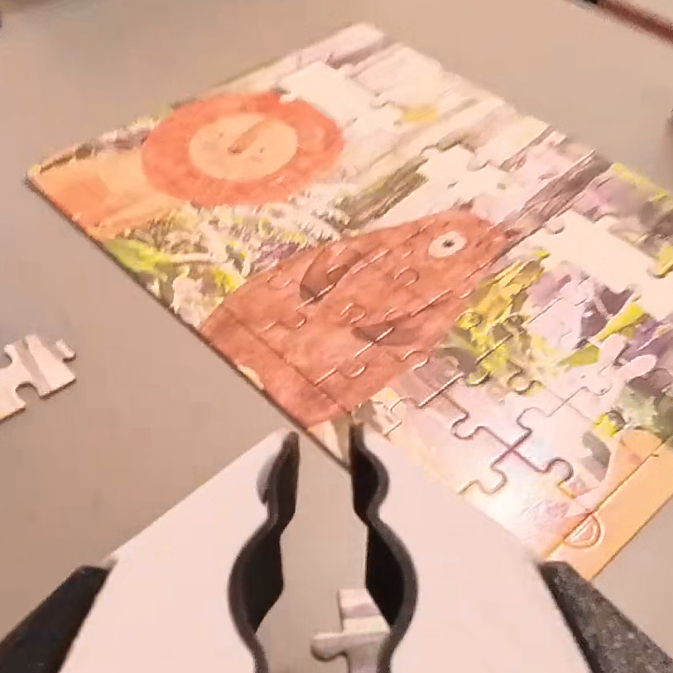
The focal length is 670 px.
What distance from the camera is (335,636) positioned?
7.12 inches

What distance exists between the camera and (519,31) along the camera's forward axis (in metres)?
0.444

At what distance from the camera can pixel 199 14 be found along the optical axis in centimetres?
44.7

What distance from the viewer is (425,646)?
74mm

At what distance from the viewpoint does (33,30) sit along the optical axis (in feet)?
1.416

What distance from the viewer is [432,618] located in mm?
79

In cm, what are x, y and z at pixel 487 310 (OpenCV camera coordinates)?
(6.1, -0.4, 28.0)

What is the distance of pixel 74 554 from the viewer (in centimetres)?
20.0

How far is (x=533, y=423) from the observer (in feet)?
0.789

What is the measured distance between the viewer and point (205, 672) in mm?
70
